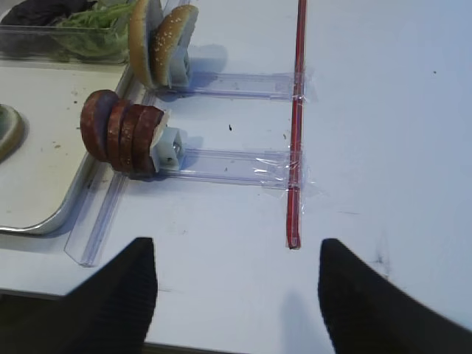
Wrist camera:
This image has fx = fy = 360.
Must the jaws be moved left so they line up with the white stop near (168, 146)? -> Yes.
In the approach direction, what's the distance between the fingertips and the white stop near (168, 146)? -> ~7.9 in.
